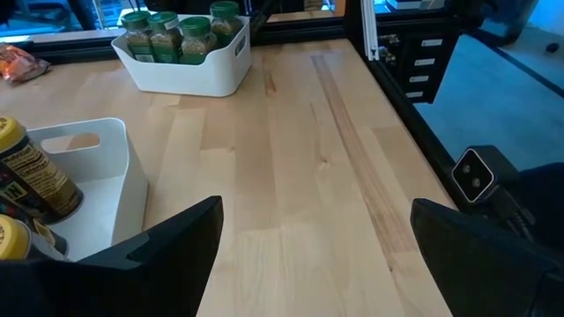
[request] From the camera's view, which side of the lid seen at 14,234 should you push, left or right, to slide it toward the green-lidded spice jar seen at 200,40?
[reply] Left.
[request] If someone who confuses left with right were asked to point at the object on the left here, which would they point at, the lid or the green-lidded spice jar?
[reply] The green-lidded spice jar.
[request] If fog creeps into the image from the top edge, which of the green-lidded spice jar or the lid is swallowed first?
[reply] The green-lidded spice jar.
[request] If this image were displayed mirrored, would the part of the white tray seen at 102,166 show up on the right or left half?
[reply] Right.
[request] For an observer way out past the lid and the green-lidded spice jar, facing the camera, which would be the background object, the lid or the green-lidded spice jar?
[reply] The lid.
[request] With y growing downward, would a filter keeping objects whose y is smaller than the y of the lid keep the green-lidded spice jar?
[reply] Yes.
